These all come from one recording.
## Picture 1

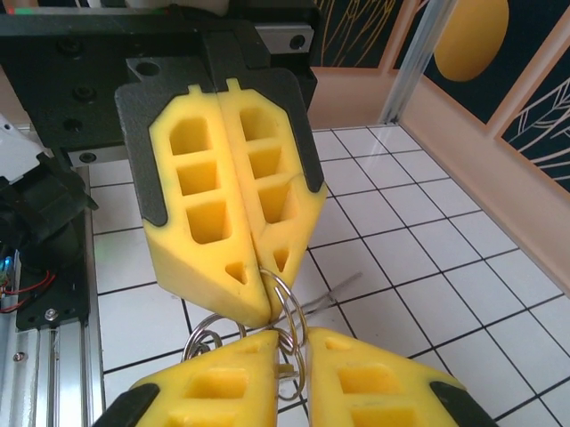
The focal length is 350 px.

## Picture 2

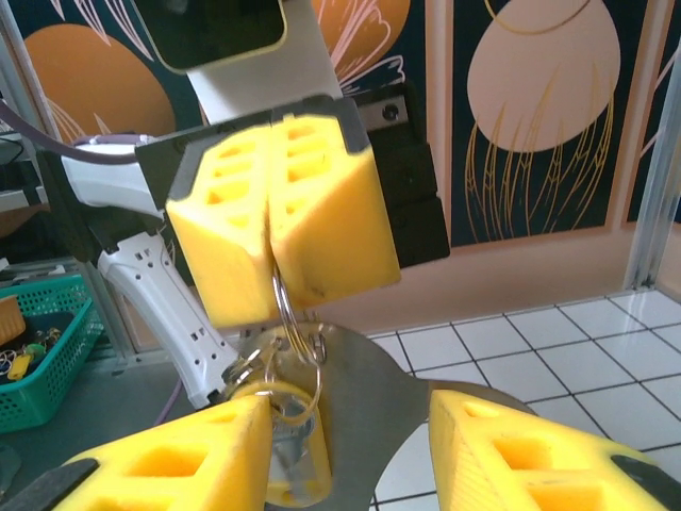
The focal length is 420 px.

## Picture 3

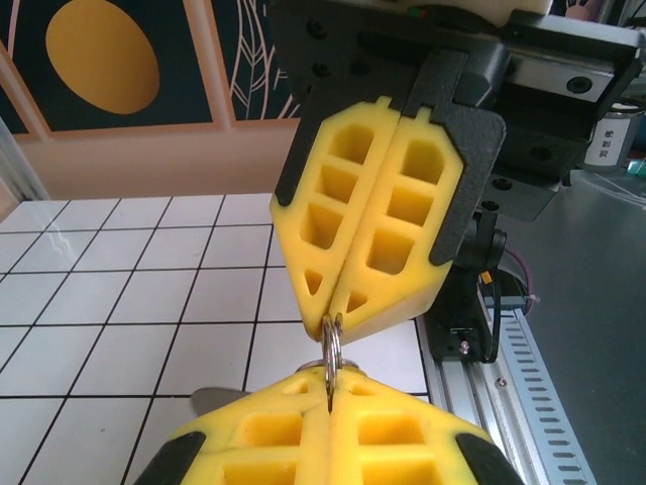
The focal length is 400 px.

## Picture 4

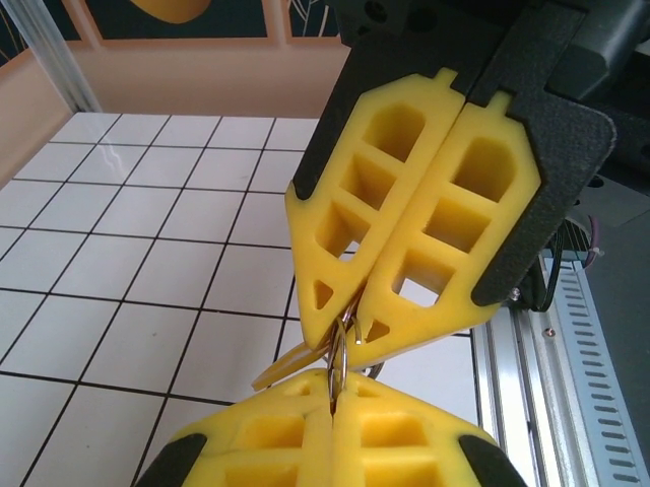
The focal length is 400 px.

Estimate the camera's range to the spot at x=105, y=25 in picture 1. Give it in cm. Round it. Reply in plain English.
The spot at x=105, y=25 in picture 1 sits about 10 cm away.

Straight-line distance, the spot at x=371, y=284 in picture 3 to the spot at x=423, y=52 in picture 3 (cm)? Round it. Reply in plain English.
7 cm or so.

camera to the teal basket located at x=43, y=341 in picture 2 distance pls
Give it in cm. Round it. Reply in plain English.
Estimated at 69 cm.

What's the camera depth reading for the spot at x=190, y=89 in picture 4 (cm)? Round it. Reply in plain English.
Depth: 76 cm.

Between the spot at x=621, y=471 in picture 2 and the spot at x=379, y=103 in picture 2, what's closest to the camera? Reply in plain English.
Pretty sure it's the spot at x=621, y=471 in picture 2.

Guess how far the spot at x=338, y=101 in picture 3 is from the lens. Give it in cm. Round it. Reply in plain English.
I'd say 11 cm.

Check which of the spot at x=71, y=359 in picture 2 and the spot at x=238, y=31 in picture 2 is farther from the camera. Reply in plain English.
I think the spot at x=71, y=359 in picture 2.

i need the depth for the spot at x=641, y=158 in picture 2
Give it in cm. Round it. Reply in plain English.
I'd say 75 cm.

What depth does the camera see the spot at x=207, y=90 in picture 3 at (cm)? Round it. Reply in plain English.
Roughly 68 cm from the viewpoint.

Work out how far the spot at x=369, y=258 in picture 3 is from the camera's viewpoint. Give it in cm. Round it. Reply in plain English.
Estimated at 11 cm.

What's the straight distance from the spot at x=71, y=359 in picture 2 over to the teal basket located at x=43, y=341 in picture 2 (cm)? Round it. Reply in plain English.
My estimate is 5 cm.

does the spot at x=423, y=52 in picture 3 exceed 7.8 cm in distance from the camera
Yes

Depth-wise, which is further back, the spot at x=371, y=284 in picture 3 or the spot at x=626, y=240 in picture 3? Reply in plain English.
It would be the spot at x=626, y=240 in picture 3.

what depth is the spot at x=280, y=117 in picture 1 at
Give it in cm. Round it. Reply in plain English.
Roughly 10 cm from the viewpoint.

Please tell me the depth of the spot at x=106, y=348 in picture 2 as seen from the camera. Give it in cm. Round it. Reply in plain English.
That's 80 cm.

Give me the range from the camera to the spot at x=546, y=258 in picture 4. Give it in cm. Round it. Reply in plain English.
Looks like 47 cm.

